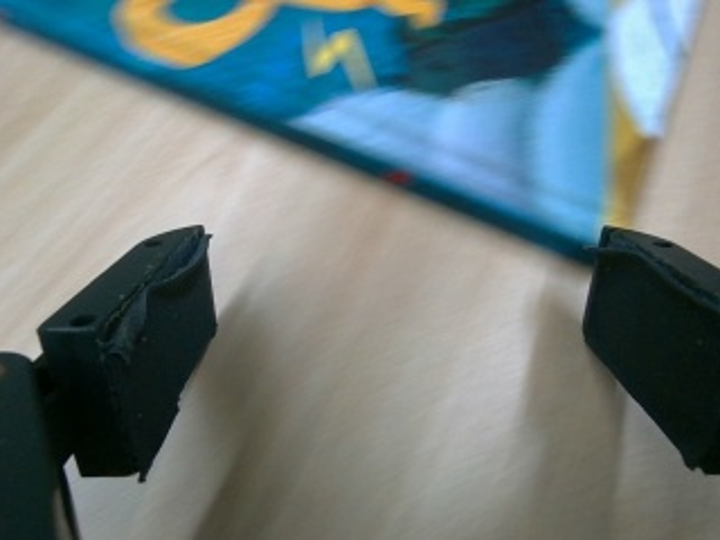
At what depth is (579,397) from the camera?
112 mm

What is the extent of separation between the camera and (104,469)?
71 millimetres

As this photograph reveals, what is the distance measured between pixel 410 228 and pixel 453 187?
0.017 meters

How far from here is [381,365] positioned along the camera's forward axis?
4.52 inches

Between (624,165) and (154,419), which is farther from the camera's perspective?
(624,165)

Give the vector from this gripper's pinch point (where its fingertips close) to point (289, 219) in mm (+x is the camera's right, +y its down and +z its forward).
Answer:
(-25, -9, 22)

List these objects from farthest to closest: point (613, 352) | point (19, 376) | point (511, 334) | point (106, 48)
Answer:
1. point (106, 48)
2. point (511, 334)
3. point (613, 352)
4. point (19, 376)

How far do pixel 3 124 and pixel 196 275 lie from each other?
0.321 feet

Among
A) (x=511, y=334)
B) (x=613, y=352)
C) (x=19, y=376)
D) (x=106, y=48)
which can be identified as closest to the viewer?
(x=19, y=376)

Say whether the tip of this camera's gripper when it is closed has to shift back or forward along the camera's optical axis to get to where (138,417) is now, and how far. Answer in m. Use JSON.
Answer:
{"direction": "back", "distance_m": 0.036}

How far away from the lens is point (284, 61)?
0.148 metres

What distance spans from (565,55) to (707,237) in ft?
0.226

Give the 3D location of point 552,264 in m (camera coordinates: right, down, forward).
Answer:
(0.050, -0.001, 0.125)

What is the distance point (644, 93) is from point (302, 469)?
14.3 cm

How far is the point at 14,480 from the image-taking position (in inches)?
1.92

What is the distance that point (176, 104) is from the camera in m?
0.145

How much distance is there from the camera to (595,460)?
0.350 ft

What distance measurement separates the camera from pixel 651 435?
10.9 centimetres

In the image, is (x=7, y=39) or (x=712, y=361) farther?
(x=7, y=39)

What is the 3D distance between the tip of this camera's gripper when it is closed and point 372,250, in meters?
0.019

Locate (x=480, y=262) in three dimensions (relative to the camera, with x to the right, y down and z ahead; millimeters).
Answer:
(31, -2, 125)

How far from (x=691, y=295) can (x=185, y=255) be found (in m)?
0.085

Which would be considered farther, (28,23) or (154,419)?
(28,23)

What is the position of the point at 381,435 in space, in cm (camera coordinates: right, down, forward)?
(0.5, 3.7, 10.8)

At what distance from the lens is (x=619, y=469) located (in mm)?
106

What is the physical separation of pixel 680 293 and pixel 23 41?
0.190 metres

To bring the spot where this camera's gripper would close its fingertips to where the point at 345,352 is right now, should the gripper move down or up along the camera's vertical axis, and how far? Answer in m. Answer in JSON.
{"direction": "down", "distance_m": 0.024}
